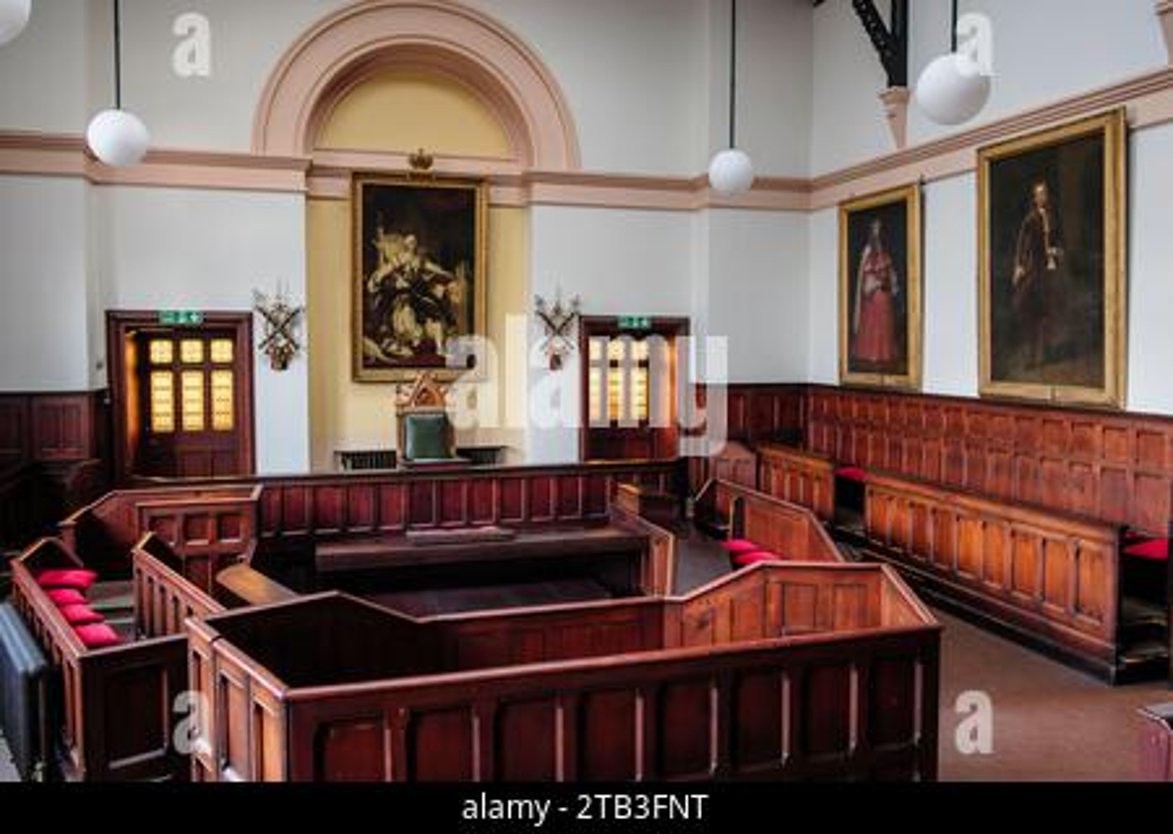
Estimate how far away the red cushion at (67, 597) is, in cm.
569.7
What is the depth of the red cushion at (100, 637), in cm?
500.4
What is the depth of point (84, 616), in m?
5.395
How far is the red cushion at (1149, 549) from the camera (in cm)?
674.4
